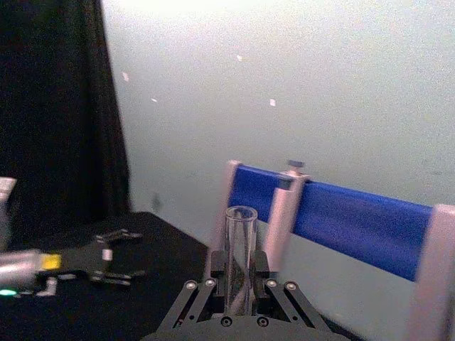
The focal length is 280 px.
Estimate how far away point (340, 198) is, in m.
0.304
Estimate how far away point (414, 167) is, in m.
0.342
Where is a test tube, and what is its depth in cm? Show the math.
Position in the image: (237, 273)
Opposite edges: (226, 260), (253, 261)
Span in pixels = √((253 - 226)² + (261 - 260)²) = 27 px
Real span ≈ 1.4 cm
Depth = focal length · real span / span in pixels = 280 · 1.4 / 27 = 14.5 cm
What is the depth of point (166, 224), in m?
0.862
